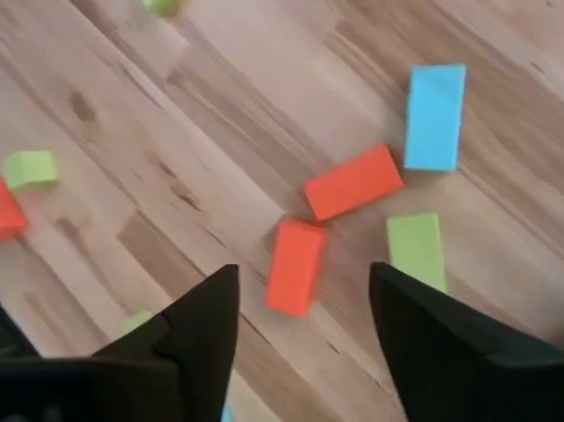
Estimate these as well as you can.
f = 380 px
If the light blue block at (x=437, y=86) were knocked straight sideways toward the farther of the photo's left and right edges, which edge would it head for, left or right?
Left.

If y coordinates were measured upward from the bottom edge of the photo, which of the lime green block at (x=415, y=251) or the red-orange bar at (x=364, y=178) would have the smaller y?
The lime green block.

